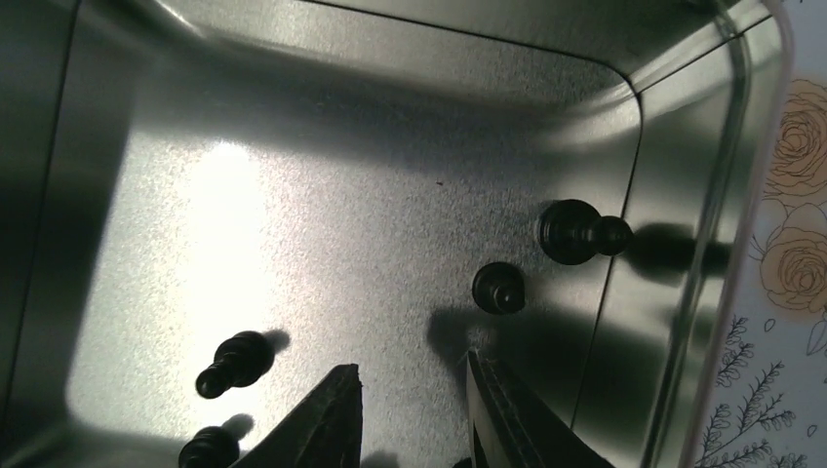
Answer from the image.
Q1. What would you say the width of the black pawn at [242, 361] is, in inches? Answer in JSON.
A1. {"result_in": 0.6}

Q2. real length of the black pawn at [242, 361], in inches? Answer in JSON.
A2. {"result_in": 1.0}

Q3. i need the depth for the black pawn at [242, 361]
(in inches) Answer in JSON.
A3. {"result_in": 4.8}

